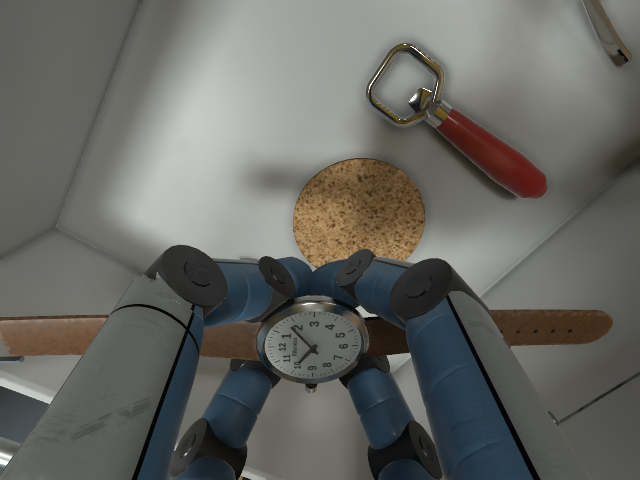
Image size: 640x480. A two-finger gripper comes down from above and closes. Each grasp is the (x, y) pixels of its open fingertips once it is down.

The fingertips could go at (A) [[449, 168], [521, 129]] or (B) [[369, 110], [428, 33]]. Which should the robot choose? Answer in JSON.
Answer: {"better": "A", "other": "slips"}

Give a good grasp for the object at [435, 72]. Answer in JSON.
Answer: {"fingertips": [[439, 158], [483, 104]]}

